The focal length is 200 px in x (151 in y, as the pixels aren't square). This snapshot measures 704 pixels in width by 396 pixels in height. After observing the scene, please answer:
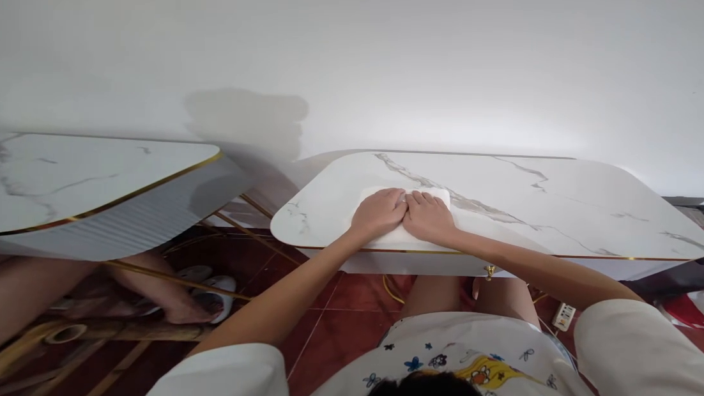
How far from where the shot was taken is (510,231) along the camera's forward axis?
28.8 centimetres

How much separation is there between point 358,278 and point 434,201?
1097 mm

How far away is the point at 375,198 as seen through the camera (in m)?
0.394

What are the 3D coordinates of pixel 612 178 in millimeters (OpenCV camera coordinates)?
(655, -75, 312)

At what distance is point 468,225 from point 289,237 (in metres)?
0.307

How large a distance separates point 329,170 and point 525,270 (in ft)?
1.750

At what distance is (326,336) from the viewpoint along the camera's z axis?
3.512ft

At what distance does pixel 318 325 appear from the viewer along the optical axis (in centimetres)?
114.6

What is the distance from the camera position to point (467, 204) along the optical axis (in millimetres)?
372

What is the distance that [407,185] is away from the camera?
479mm

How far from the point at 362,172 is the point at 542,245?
46.2 cm

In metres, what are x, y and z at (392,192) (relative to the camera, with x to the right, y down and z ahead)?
(0.068, -0.015, 0.397)

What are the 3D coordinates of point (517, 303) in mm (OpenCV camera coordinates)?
(345, 325, 356)

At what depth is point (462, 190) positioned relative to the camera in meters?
0.414

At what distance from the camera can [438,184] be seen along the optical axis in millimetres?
454

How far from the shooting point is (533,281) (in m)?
0.188
